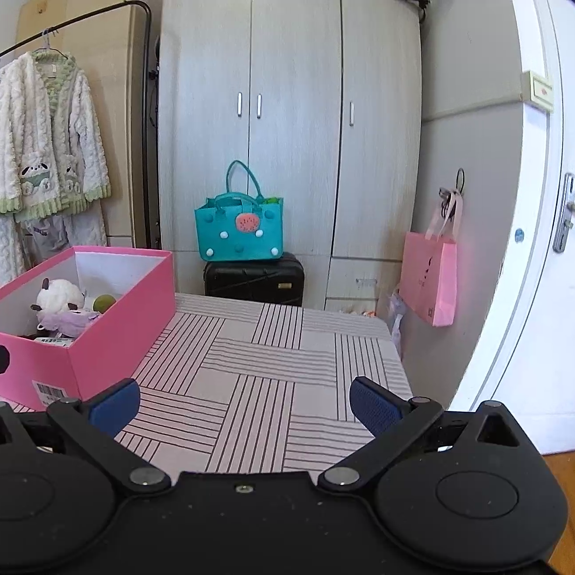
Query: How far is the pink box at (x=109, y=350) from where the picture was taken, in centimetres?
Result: The pink box at (x=109, y=350) sits about 34.2 cm away.
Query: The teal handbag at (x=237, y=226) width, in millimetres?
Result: My estimate is 293 mm.
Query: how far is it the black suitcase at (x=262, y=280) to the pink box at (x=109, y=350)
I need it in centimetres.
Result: Estimated: 83.2 cm.
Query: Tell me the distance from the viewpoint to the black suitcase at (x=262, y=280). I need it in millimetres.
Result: 1134 mm or so.
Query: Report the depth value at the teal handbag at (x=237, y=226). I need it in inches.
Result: Depth: 42.8 in.
